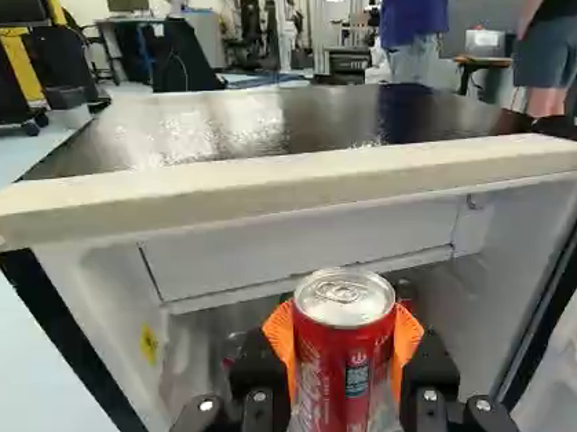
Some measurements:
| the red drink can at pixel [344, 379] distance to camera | 149 millimeters |
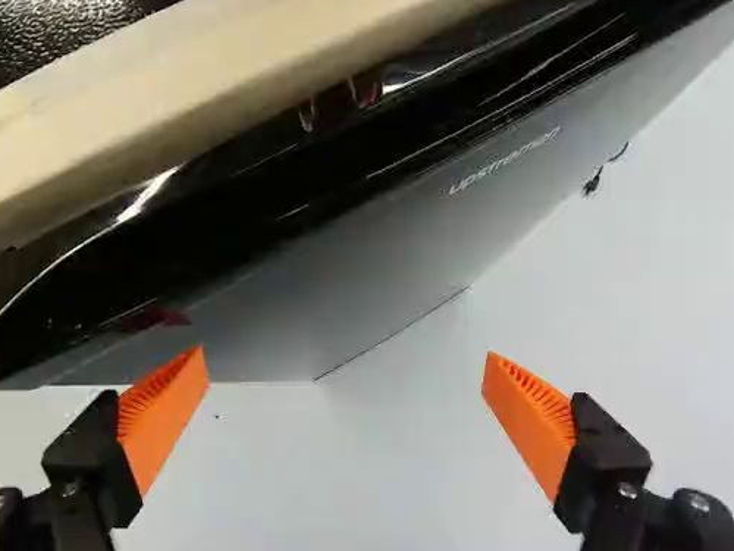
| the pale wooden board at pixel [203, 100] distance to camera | 124 millimeters |
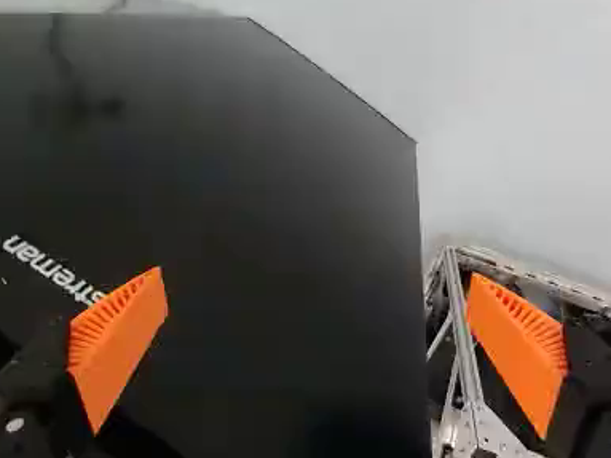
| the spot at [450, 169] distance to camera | 853 millimeters |
